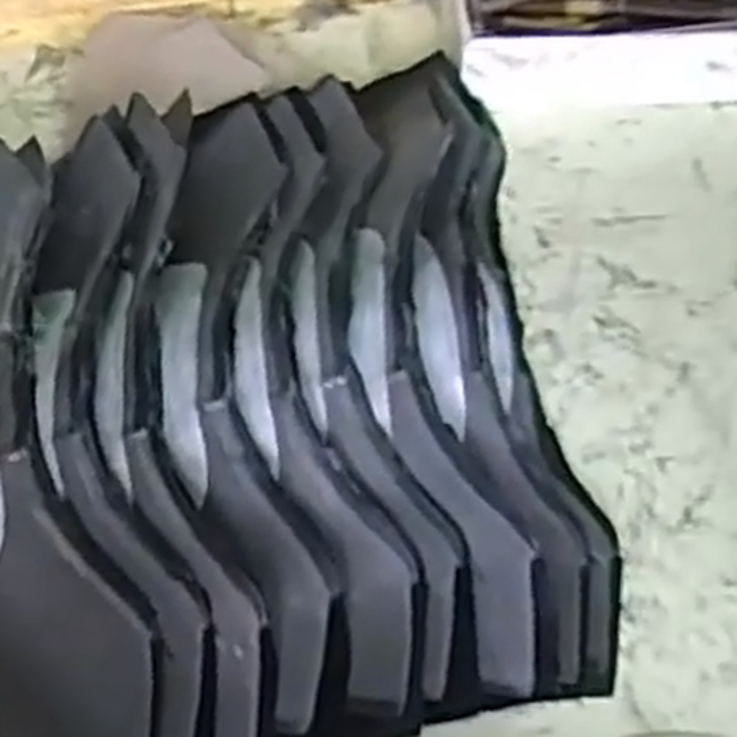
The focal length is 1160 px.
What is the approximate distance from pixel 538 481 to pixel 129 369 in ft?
0.61

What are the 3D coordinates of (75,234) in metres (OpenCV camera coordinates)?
(-0.141, -0.065, 0.556)

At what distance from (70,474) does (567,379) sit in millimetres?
234

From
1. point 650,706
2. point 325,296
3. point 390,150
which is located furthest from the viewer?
point 390,150

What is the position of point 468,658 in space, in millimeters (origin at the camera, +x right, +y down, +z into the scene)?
(40, 115, 466)

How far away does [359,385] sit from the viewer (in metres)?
0.50

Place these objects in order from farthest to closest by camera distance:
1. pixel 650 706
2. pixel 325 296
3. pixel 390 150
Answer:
pixel 390 150 > pixel 325 296 > pixel 650 706

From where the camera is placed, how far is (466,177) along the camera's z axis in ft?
1.89

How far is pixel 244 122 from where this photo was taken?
603 millimetres

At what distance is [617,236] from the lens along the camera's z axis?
0.60 m

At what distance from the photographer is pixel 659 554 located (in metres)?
0.51

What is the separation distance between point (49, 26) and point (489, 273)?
1.013 feet

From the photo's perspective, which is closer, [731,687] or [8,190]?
[731,687]

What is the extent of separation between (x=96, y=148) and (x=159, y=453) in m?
0.19

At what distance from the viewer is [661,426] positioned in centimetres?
54.1

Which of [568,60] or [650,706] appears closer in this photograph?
[650,706]

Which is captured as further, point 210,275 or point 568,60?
point 568,60

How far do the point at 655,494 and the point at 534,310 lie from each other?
0.11 m

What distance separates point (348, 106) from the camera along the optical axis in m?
0.62

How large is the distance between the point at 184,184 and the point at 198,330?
108 millimetres

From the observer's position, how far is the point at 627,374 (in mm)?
554

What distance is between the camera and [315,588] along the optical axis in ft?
1.54

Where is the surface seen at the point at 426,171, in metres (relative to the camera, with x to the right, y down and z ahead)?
(0.029, -0.098, 0.575)
